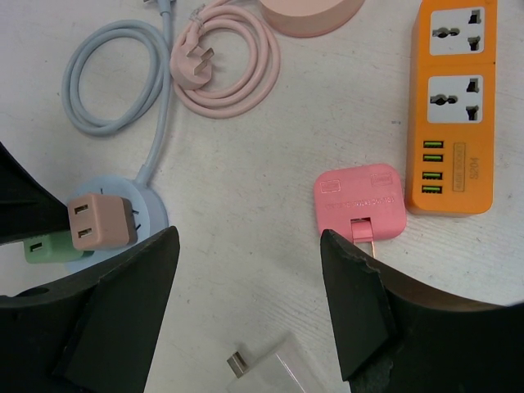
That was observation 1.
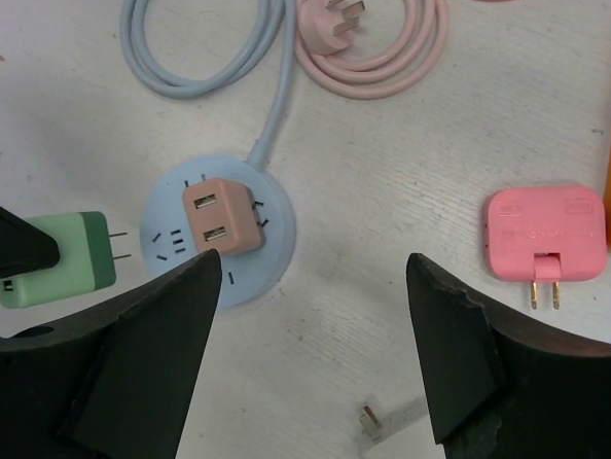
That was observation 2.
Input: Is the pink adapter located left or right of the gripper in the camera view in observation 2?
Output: right
